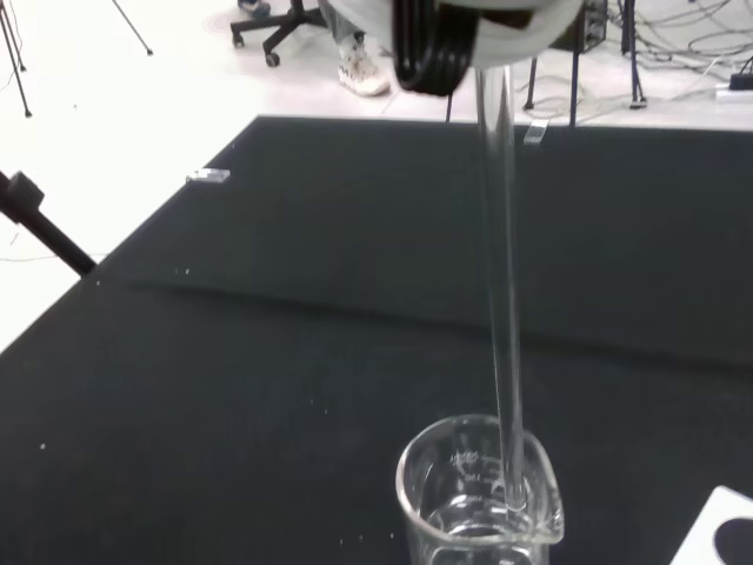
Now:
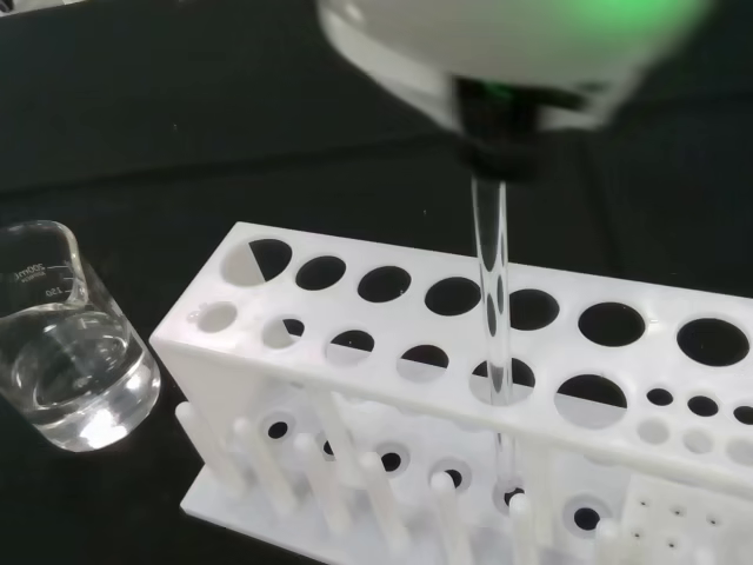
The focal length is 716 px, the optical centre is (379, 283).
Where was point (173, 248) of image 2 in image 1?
[544, 429]
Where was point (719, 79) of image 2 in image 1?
out of view
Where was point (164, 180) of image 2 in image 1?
[527, 344]
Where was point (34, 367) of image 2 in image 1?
out of view
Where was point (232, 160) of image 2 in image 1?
[601, 341]
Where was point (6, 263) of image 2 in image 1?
[453, 443]
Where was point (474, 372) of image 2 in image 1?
out of view
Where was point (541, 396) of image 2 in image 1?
out of view
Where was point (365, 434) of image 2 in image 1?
out of view
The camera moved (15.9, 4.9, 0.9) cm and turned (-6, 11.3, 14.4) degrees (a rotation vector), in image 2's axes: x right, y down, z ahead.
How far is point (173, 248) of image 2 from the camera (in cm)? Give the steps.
Same point in image 1: (544, 429)
Lens distortion: small
Corrected for the turn = (544, 429) rotated by (6, -11.3, -14.4) degrees = (420, 324)
Parallax in x = 420 - 173 = 247 px
Pixels from centre = 420 - 379 = 41 px
Depth = (focal length * move right - pixels from centre * move ahead) / parallax = (716 * 15.9 - 41 * 0.9) / 247 = (11384.4 - 36.9) / 247 = 11347.5 / 247 = 45.9 cm
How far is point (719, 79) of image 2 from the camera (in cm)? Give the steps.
Same point in image 1: out of view, so can't triangulate
Depth: about 48.0 cm
